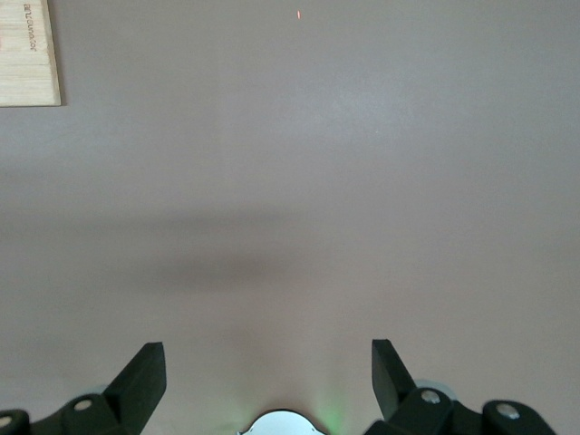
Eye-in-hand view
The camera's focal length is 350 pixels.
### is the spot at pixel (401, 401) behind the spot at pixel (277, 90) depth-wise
No

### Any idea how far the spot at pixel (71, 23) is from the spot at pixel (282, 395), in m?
0.775 metres

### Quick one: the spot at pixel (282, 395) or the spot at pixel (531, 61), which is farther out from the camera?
It would be the spot at pixel (282, 395).

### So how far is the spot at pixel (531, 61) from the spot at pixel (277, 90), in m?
roughly 0.420 metres

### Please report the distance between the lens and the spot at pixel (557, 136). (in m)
About 0.591 metres.

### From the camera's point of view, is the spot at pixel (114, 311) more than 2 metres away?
No

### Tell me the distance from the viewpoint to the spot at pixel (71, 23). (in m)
Roughly 0.579 metres from the viewpoint.

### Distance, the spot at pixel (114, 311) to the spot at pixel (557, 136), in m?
Estimated: 0.863 metres.

